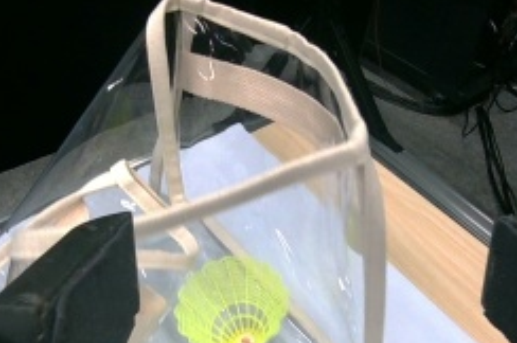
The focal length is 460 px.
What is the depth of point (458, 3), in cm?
135.4
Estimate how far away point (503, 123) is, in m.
1.532
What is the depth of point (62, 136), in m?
1.263
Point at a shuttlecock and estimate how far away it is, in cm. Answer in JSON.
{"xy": [234, 310], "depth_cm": 27.2}
